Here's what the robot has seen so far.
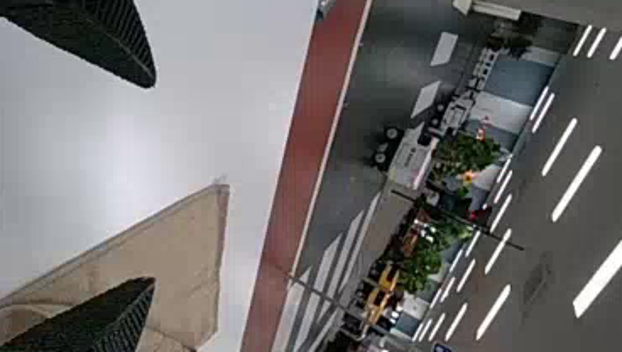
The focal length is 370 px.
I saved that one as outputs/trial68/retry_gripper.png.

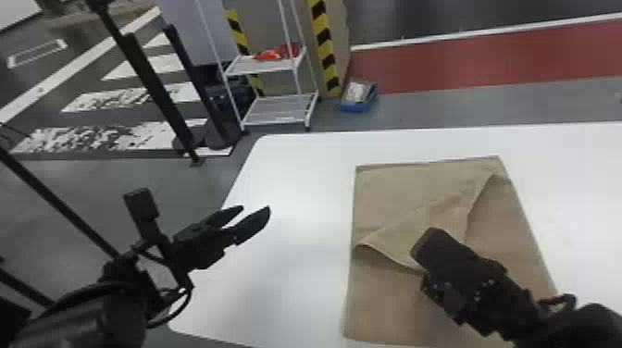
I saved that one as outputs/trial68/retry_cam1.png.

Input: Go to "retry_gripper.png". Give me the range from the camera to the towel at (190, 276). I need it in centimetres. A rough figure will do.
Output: ~50 cm
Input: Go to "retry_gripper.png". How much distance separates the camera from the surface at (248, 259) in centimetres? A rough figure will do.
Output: ~67 cm
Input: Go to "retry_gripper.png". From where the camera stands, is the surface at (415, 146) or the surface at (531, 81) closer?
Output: The surface at (415, 146)
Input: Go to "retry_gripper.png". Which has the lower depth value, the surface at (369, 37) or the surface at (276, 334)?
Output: The surface at (369, 37)
